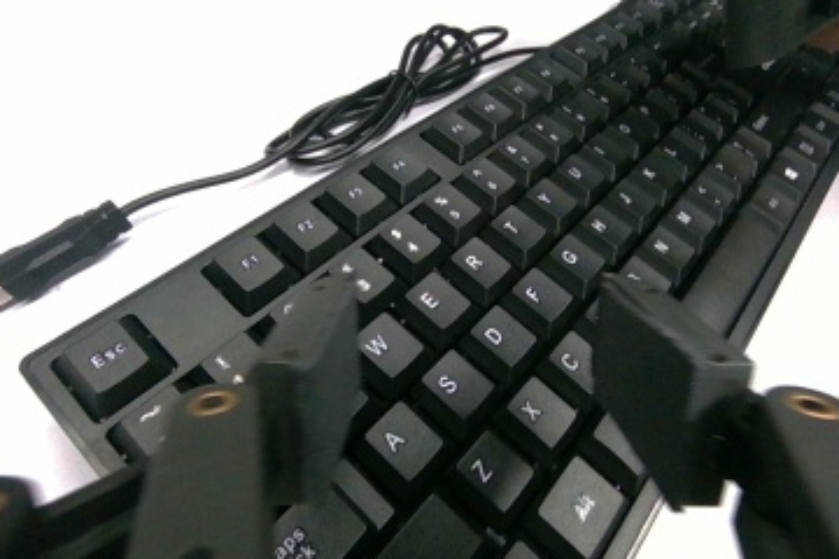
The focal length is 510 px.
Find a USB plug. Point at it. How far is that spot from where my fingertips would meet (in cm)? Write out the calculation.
Where the fingertips would meet: pixel (479, 308), depth ≈ 11.2 cm
USB plug: pixel (36, 264), depth ≈ 13.3 cm
Ahead = object depth - fingertip depth = 13.3 - 11.2 = 2.1 cm
Right of the fingertips ≈ -11.6 cm
Down from the fingertips ≈ -1.0 cm
Straight-line distance = √(ahead² + right² + down²) = √(2.1² + (-11.6)² + (-1.0)²) = 11.8 cm
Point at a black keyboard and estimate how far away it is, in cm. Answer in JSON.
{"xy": [637, 164], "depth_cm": 18.9}
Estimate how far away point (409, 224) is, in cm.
14.6
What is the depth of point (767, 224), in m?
0.177
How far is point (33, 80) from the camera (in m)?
0.187
